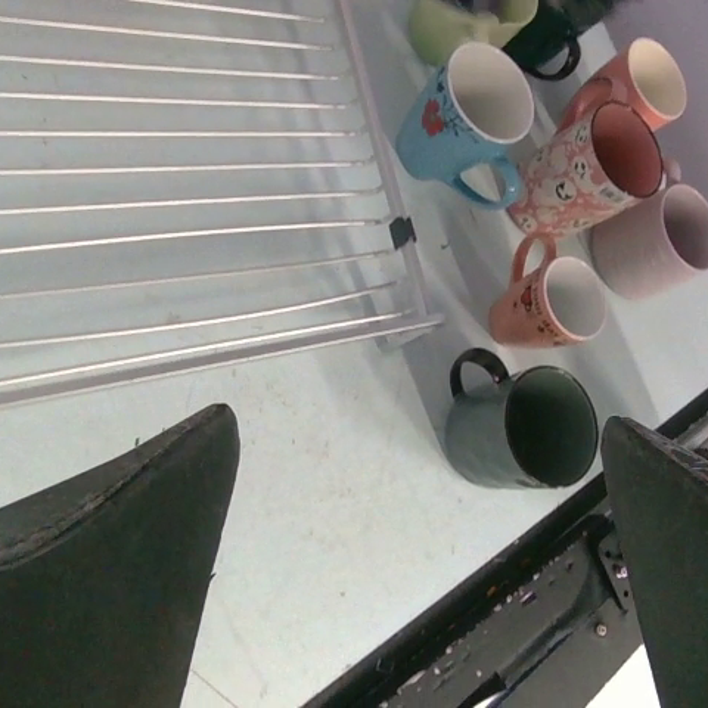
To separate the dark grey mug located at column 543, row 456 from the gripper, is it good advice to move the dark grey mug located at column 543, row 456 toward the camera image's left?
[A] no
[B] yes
[A] no
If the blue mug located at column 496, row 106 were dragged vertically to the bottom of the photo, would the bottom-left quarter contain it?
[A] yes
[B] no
[B] no
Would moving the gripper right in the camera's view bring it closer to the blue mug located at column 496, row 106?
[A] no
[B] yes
[B] yes
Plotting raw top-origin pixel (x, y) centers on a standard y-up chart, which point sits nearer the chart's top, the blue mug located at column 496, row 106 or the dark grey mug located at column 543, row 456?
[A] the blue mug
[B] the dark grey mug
[B] the dark grey mug
